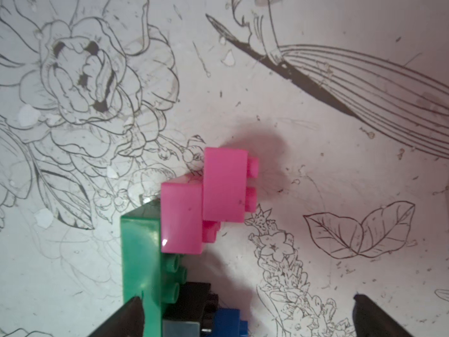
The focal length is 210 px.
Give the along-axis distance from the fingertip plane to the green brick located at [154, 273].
0.013 m or so.
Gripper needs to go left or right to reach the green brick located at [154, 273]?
Should be left.
